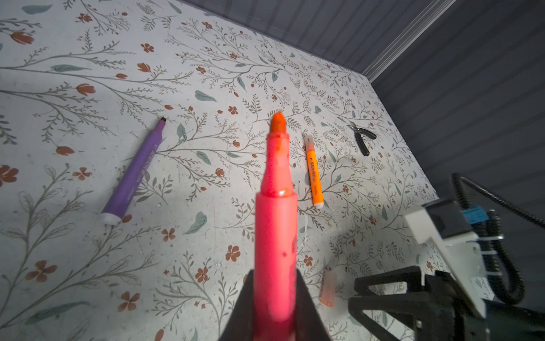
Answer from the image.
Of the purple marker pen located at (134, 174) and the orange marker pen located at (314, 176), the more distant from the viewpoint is the orange marker pen.
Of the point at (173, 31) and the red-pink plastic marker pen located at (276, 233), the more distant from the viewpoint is the point at (173, 31).
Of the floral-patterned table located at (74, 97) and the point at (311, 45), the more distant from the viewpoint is the point at (311, 45).
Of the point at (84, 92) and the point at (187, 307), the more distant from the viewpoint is the point at (84, 92).
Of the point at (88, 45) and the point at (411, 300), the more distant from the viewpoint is the point at (88, 45).
